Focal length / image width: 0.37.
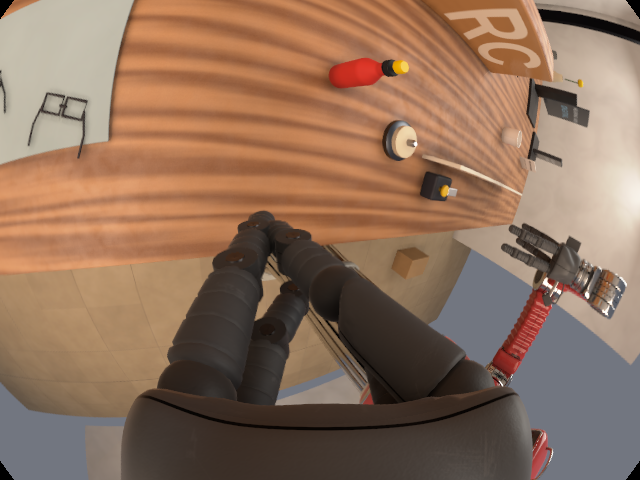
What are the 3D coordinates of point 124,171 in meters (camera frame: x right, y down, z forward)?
(-0.320, -0.112, 0.278)

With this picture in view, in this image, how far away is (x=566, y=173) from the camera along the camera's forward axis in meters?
1.380

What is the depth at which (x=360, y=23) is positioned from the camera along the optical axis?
0.339 meters

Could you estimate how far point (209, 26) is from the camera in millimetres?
235

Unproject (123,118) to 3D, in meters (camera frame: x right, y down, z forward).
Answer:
(-0.308, -0.191, 0.240)

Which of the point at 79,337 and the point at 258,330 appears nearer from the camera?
the point at 258,330

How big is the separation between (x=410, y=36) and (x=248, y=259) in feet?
2.156

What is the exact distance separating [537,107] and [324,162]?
1871 mm

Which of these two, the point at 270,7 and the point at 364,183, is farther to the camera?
the point at 364,183

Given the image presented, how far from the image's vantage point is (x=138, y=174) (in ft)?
0.966

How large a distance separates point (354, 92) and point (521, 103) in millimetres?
1301

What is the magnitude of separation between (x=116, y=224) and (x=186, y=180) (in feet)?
0.514

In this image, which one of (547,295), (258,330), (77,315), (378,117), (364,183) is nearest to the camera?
(258,330)

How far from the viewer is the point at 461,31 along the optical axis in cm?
41.8

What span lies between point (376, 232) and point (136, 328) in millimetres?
1681

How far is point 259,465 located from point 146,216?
0.435 meters

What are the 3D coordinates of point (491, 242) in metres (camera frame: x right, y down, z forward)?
(2.070, 0.030, 2.304)

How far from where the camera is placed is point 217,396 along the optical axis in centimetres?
3.7

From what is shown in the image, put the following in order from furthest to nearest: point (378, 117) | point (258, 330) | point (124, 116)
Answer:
point (378, 117), point (124, 116), point (258, 330)

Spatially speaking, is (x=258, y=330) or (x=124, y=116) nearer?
(x=258, y=330)

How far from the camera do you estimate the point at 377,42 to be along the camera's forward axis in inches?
14.86

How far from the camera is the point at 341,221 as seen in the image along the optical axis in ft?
1.829

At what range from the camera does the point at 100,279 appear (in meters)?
0.960
